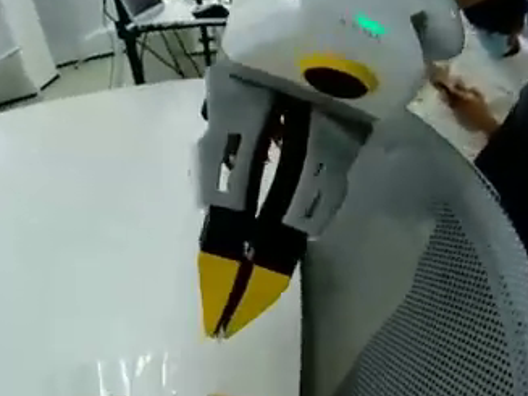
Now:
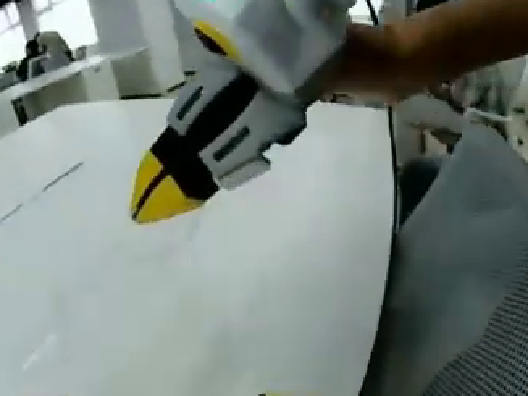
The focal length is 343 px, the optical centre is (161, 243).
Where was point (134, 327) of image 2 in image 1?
[66, 366]
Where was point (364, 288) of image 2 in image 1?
hidden
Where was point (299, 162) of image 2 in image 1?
[187, 149]
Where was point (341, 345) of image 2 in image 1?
[270, 335]
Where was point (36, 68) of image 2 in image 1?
out of view
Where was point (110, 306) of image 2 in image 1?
[36, 349]
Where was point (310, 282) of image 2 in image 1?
hidden
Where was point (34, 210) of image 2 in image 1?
out of view
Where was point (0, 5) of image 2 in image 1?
out of view
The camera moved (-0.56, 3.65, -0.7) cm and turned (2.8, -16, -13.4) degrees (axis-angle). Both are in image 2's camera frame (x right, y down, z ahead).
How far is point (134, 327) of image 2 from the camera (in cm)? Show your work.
Same point in image 1: (66, 366)
Lens distortion: too large to triangulate
Depth ≈ 31.6 cm
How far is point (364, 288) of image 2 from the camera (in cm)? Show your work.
Same point in image 1: hidden, so can't triangulate
Depth ≈ 28.7 cm
